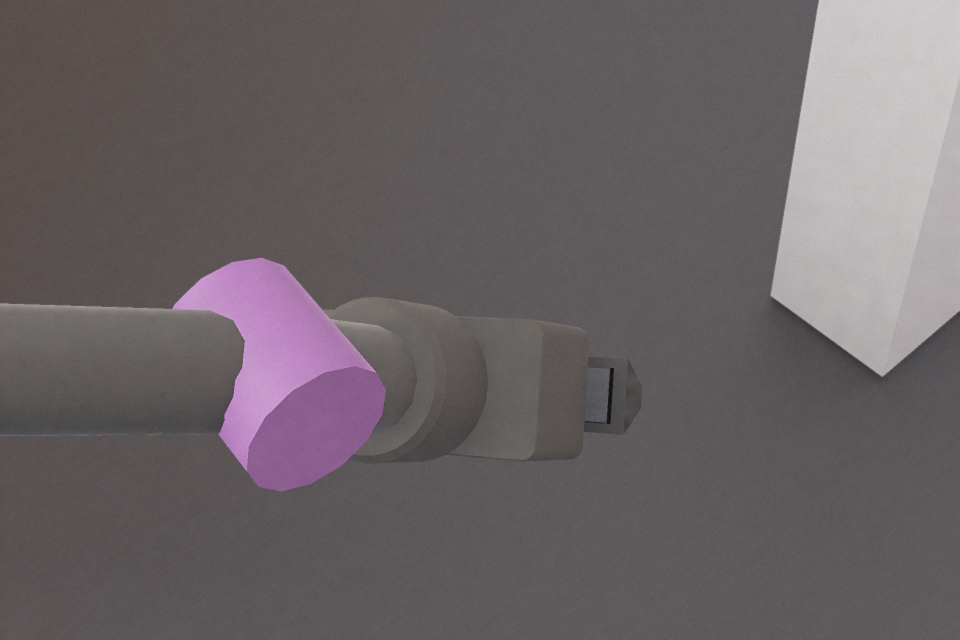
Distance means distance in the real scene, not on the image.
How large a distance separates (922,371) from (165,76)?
1083mm

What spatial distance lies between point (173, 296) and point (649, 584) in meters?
0.69

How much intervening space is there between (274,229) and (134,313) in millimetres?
1604

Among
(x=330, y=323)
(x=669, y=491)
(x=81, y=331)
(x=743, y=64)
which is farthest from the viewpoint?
(x=743, y=64)

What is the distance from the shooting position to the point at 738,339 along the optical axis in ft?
6.58

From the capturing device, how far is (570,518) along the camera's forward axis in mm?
1854

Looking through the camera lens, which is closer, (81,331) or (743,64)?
(81,331)

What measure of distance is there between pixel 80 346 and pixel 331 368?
0.08 meters

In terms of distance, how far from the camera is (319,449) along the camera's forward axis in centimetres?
56.9

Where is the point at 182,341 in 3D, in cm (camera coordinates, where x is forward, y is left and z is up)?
(54.2, 9.5, -0.7)

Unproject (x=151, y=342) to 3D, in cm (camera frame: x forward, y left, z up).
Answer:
(53.7, 10.4, -0.7)

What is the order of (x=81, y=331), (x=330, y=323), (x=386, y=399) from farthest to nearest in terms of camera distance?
(x=386, y=399) > (x=330, y=323) > (x=81, y=331)

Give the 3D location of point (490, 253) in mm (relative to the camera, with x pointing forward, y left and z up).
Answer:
(2103, -13, 82)

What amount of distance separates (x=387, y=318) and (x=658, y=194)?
1.55 metres

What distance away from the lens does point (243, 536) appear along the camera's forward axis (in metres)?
1.85

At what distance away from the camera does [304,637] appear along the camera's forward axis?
5.806ft

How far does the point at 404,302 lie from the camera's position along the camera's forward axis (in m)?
0.65

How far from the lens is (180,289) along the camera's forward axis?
207.9cm

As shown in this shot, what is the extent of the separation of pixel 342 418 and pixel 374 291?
4.944ft

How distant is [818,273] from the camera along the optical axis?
1.94 meters

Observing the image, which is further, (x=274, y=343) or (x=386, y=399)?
(x=386, y=399)

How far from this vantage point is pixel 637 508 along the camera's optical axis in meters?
1.86

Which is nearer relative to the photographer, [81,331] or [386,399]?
[81,331]
